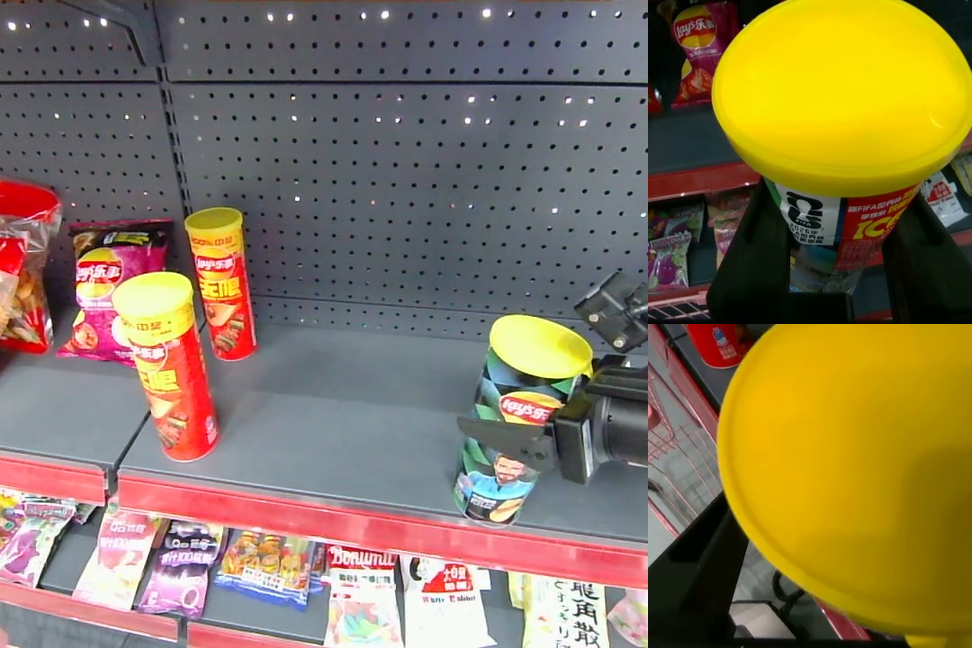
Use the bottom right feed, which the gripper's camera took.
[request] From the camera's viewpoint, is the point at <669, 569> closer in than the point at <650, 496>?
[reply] Yes
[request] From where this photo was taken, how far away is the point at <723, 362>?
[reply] Approximately 0.37m
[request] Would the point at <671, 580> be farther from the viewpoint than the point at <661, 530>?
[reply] No
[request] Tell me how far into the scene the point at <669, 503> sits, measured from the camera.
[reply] Approximately 1.44m
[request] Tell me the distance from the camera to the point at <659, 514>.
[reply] Approximately 1.41m
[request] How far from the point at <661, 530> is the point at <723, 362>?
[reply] Approximately 1.22m
